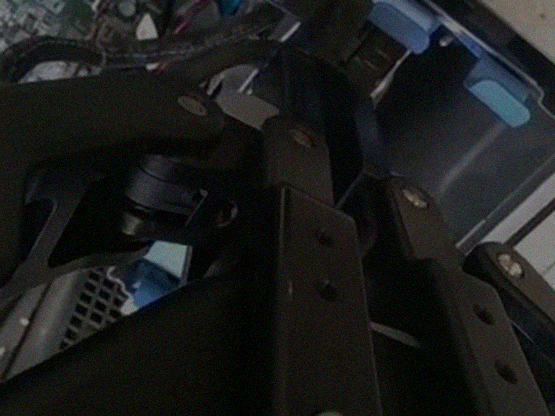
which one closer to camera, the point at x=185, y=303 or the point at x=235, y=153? The point at x=185, y=303, by the look of it.
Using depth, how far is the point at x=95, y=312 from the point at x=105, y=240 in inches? Best guess: 6.6 inches.
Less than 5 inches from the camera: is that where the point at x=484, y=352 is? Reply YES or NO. YES.
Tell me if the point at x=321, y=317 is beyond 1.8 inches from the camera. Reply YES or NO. YES.
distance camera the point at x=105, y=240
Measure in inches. Close to 4.5 inches.
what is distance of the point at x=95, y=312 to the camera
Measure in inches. 10.8 inches, roughly.
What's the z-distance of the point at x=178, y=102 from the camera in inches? It's about 4.4 inches away.
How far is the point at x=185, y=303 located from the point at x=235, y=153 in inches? approx 1.5 inches
